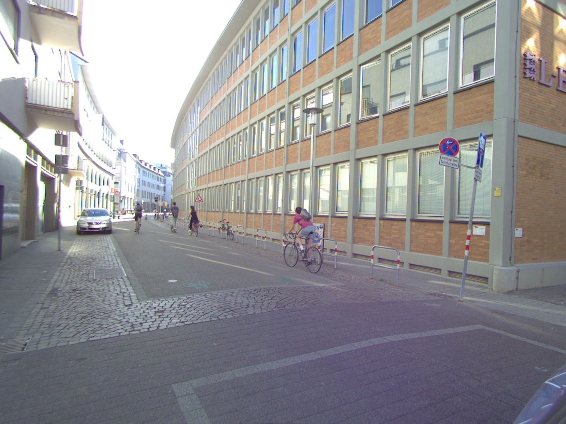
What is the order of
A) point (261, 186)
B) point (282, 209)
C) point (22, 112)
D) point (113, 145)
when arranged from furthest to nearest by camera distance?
point (113, 145) → point (261, 186) → point (282, 209) → point (22, 112)

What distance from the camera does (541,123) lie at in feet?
28.3

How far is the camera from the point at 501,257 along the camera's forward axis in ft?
26.0

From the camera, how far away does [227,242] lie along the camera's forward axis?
16.7 m

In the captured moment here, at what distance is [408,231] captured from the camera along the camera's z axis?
33.9 ft

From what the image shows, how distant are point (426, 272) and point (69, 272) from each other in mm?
8907

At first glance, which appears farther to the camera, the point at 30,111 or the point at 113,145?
the point at 113,145

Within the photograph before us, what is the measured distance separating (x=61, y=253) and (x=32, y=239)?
399 cm

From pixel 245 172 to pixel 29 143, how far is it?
11689 mm

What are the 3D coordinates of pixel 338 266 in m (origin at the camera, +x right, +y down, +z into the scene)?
(1.61, 1.54, 10.36)

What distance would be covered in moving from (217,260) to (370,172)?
586 cm

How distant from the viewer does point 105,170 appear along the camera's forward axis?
203ft

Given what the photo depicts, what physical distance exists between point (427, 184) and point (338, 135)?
4.47m

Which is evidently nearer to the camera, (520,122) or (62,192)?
(520,122)

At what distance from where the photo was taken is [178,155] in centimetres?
5407

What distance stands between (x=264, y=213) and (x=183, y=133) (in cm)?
3212

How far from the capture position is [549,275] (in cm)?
841

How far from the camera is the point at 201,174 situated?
33992mm

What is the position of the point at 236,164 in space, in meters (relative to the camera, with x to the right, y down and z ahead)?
(-3.17, -3.10, 23.69)

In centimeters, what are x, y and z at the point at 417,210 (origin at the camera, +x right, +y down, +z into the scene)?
(388, -6, 1020)

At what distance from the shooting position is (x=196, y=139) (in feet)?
123

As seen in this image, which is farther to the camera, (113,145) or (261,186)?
(113,145)

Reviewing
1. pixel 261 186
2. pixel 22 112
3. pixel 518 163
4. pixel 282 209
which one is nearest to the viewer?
pixel 518 163
